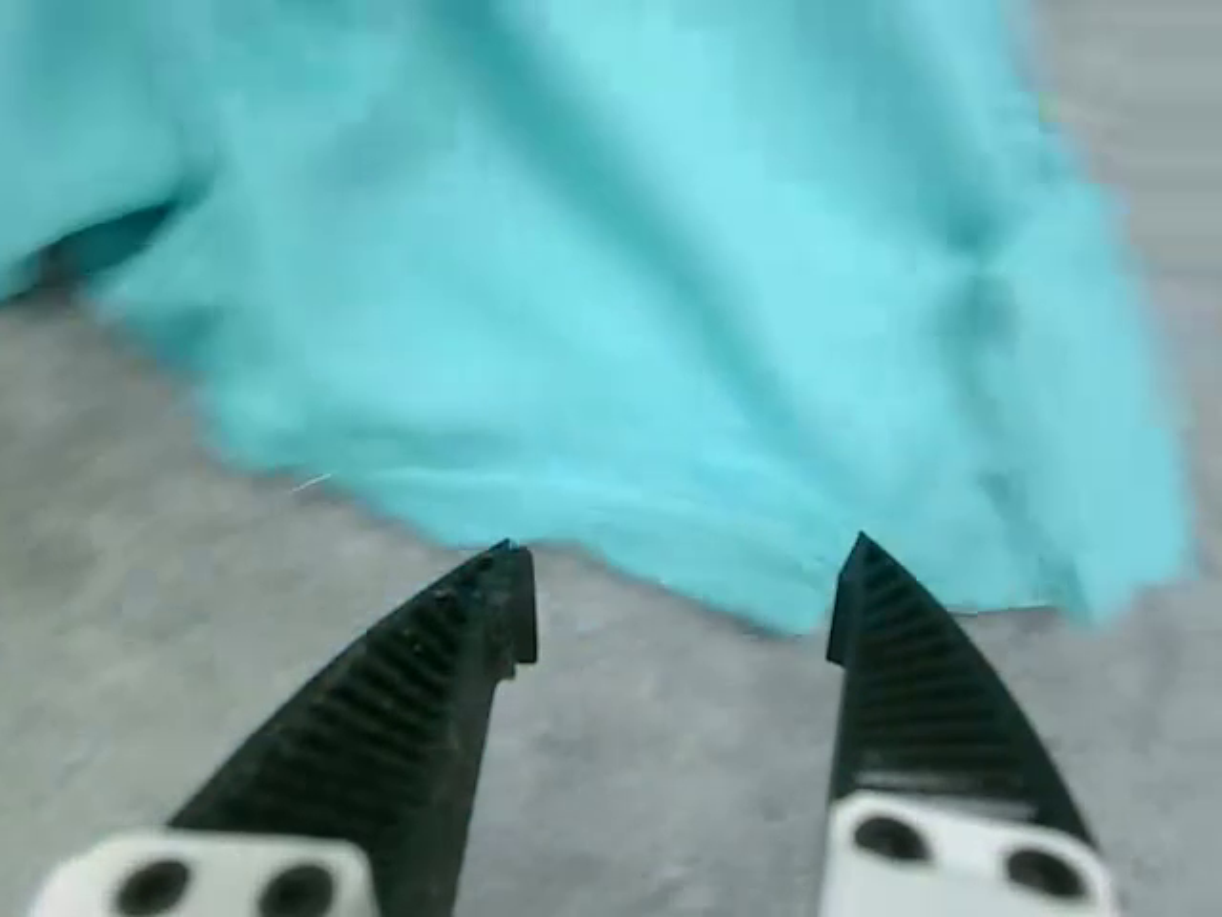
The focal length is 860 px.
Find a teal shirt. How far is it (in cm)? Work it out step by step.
Pixel: (631, 287)
Opposite edges: (104, 317), (1144, 317)
Size in the image = 1144 - 104 = 1040 px
Physical size ~ 26.5 cm
Distance from the camera = focal length * physical size / size in the image = 860 * 26.5 / 1040 = 21.9 cm
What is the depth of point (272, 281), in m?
0.198
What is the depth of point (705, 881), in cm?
26.3
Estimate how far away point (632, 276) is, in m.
0.213
